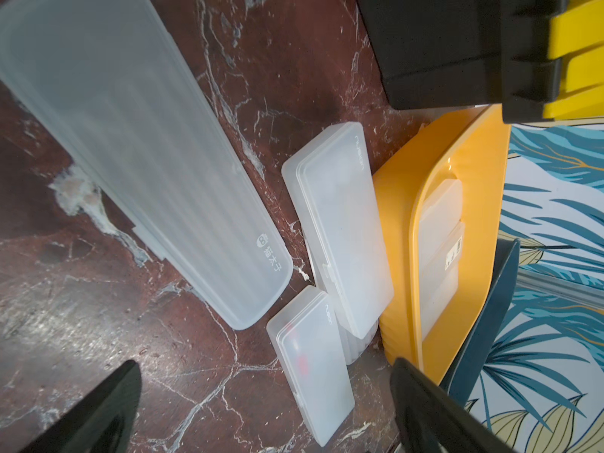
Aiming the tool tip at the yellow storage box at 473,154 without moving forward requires 30.2 centimetres right and 0.8 centimetres up.
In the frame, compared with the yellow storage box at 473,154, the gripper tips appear lower.
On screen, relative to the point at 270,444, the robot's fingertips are higher.
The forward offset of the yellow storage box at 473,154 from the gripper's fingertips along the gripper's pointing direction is 30.8 centimetres.
